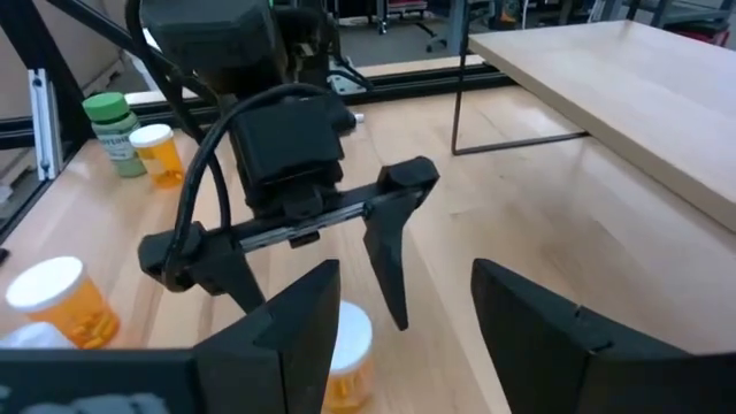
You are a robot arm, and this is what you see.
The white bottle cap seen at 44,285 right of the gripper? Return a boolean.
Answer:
False
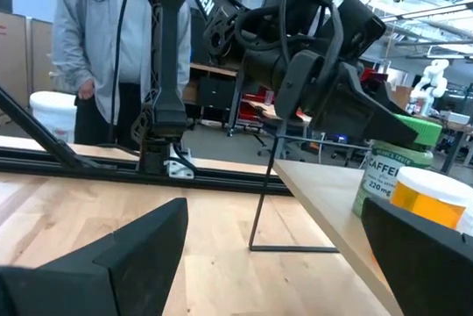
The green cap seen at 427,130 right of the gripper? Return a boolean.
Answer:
True
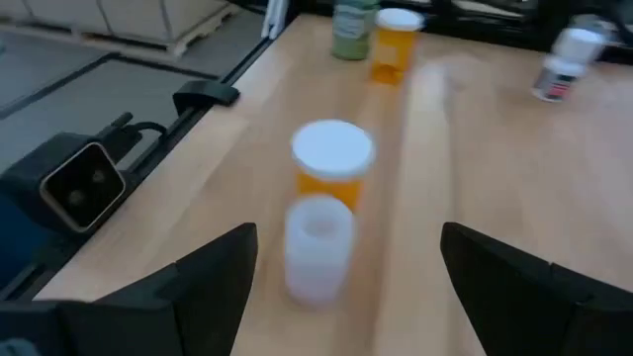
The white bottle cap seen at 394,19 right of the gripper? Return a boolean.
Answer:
True
